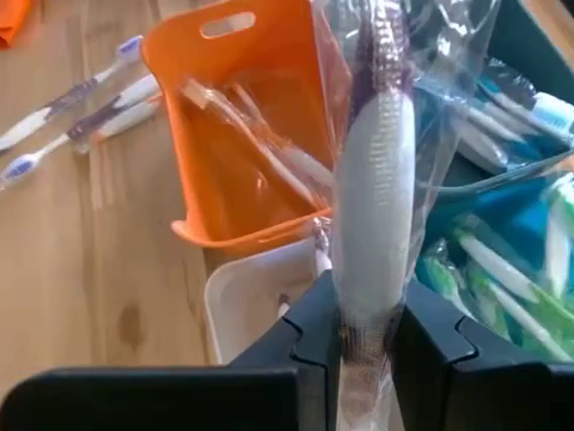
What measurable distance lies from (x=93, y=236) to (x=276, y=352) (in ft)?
1.079

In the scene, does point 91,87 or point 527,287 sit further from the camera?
point 91,87

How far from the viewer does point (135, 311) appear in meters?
0.317

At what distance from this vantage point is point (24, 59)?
1.446 ft

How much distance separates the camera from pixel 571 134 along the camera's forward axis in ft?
0.760

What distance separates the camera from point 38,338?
32.1 centimetres

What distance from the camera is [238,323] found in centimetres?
29.5

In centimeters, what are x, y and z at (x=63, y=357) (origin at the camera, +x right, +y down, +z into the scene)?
(-16.9, 10.8, 31.2)

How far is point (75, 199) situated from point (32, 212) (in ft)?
0.128

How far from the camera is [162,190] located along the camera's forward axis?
0.355 meters

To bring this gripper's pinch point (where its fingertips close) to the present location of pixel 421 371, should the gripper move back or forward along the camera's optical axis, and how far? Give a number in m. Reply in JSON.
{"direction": "back", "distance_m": 0.040}

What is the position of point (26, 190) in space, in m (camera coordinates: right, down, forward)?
(-0.234, -0.022, 0.375)

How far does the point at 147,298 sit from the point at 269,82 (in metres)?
0.220

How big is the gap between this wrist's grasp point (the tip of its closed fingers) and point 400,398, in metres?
0.033

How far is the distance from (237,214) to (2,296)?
0.663 ft

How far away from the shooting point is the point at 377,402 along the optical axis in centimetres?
9.2

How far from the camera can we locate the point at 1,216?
0.369 meters

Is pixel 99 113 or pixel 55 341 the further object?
pixel 99 113

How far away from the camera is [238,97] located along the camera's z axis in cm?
36.5

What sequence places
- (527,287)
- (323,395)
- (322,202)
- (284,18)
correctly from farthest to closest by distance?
(284,18)
(322,202)
(527,287)
(323,395)

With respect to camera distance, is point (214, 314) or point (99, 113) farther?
point (99, 113)

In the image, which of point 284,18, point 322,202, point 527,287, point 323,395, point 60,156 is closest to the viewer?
point 323,395

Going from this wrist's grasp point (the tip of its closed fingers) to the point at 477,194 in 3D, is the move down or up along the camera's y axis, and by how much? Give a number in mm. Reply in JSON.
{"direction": "up", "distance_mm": 32}

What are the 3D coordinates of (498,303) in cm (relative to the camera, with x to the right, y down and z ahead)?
(13.8, 5.8, 24.0)

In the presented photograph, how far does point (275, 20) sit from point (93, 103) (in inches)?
7.91

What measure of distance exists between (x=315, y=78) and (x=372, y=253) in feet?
1.025

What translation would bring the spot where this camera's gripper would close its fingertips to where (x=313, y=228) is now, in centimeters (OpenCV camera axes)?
(-0.5, -1.1, 13.4)
